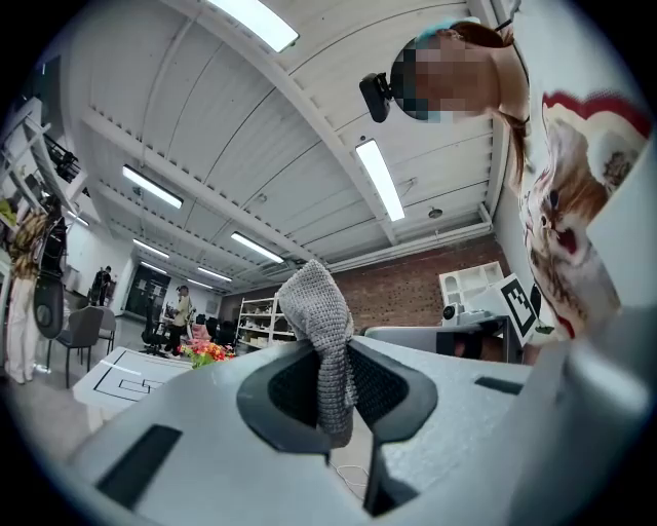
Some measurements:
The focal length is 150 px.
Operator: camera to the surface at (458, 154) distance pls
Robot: approx. 1.41 meters
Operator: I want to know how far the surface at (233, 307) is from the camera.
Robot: approx. 5.48 meters
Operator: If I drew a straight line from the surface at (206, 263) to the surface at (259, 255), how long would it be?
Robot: approx. 2.72 meters
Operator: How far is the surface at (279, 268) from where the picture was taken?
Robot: approx. 4.24 meters
